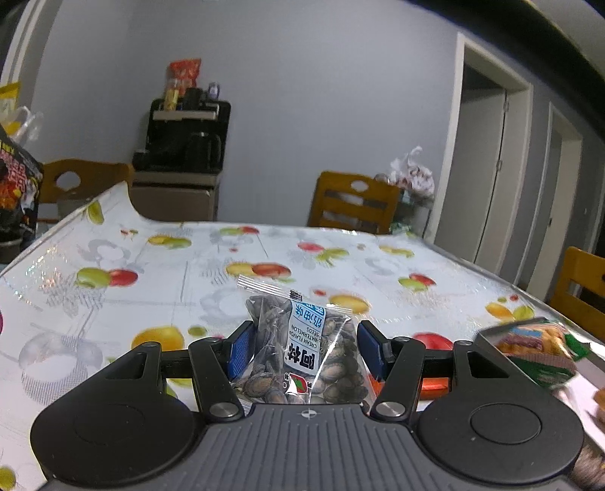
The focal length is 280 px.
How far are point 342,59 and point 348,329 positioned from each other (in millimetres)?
1606

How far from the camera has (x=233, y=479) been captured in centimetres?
3.6

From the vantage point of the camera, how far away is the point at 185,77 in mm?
1113

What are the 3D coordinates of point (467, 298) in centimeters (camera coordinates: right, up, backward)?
(28.7, -7.2, -45.2)

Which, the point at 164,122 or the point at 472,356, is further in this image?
the point at 164,122

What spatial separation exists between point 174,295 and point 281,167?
1.217m

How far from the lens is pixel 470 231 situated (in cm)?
239.0

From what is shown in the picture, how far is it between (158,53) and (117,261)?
4.520ft

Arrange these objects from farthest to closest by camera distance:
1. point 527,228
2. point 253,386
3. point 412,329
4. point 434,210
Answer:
point 527,228, point 434,210, point 412,329, point 253,386

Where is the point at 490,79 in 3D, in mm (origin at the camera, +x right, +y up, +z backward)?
(1617, 1591, -1745)

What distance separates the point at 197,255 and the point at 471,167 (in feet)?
8.889

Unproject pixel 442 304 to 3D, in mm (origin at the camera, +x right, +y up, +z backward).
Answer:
(215, -73, -417)

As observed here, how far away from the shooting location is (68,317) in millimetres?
220

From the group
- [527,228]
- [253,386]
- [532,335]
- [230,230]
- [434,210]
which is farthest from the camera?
[527,228]

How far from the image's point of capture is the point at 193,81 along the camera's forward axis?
1136 millimetres

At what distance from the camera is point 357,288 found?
1.412 ft

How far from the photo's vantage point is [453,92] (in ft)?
4.832

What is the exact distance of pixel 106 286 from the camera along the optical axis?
302mm

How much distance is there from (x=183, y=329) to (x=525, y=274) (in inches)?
135.05

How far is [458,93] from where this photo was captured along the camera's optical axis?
1.481m

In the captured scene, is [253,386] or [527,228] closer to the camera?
[253,386]

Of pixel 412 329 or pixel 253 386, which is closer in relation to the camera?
pixel 253 386

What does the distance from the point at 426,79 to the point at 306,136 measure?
0.890 metres
